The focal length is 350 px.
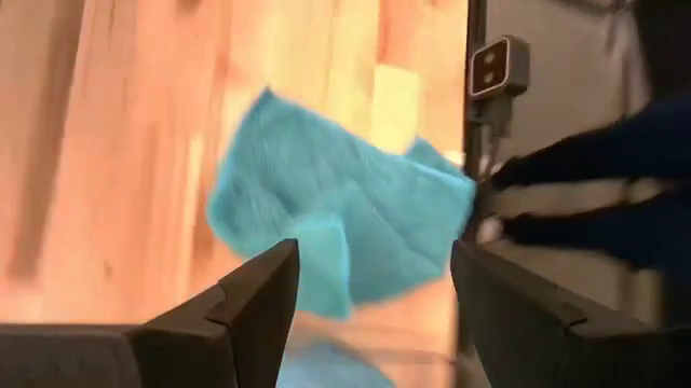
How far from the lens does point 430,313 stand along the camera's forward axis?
0.331 meters

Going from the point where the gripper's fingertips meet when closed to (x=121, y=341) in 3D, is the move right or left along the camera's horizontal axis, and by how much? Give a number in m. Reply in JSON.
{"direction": "left", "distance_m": 0.033}

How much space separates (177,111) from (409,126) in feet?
0.656

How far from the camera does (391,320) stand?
31.6 cm

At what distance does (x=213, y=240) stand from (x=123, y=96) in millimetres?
124

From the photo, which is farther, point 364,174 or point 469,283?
point 364,174

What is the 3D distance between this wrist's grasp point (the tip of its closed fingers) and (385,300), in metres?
0.220

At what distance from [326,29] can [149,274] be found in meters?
0.246

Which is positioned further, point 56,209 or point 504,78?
point 504,78

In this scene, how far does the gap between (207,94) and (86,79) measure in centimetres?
8.0

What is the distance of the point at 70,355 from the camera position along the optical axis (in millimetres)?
34

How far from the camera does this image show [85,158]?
0.795ft

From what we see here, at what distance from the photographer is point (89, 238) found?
0.241 meters

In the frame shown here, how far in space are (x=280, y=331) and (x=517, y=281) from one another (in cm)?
5.7

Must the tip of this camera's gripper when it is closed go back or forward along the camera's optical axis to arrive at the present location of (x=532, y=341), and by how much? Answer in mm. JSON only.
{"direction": "back", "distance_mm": 41}

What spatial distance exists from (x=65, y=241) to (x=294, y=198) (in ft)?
0.524

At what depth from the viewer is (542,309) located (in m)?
0.065

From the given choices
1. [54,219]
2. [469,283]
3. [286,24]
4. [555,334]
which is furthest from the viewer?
[286,24]

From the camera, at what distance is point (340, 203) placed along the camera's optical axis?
28.6 centimetres

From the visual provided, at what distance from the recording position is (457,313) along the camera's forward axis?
1.121 ft

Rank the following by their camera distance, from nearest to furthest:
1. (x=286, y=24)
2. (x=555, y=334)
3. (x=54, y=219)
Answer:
(x=555, y=334) < (x=54, y=219) < (x=286, y=24)

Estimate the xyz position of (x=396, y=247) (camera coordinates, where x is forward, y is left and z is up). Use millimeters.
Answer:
(297, -41, -43)

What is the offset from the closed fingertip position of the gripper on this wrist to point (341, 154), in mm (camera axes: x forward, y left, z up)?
(191, 15, 55)

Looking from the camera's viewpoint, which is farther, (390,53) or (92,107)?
(390,53)

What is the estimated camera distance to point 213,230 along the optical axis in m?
0.269

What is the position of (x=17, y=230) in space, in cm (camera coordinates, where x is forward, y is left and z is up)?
(22.8, 21.7, -2.2)

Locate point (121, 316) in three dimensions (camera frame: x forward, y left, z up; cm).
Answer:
(24.6, 16.1, -8.5)
